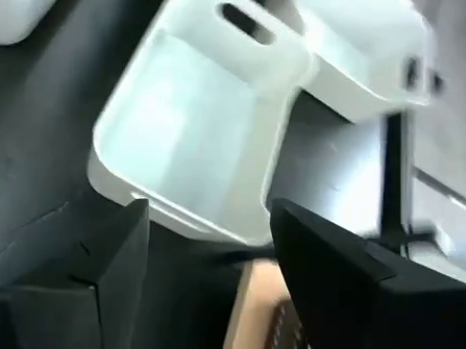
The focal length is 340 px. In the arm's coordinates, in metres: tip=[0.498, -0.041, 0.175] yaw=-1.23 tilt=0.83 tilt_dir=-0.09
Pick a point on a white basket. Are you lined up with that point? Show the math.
White basket: at (190, 129)
Spot straight below the gripper: (103, 264)
Error right in the picture ≈ 0.070 m
Error up in the picture ≈ 0.127 m
Picture right, in the arm's axes = (cos(yaw), sin(yaw)) = (cos(-1.23), sin(-1.23)) = (0.334, -0.942)
Picture up, in the arm's axes = (-sin(yaw), cos(yaw)) = (0.942, 0.334)
Move = error right × picture right + error up × picture up = 0.070 × (0.334, -0.942) + 0.127 × (0.942, 0.334) = (0.143, -0.024) m
New position = tip + move = (0.498, -0.041) + (0.143, -0.024) = (0.641, -0.065) m
Distance to move = √(0.143² + (-0.024)²) = 0.145 m
Lined up (within 0.02 m)? 0.145 ≥ 0.02, so no
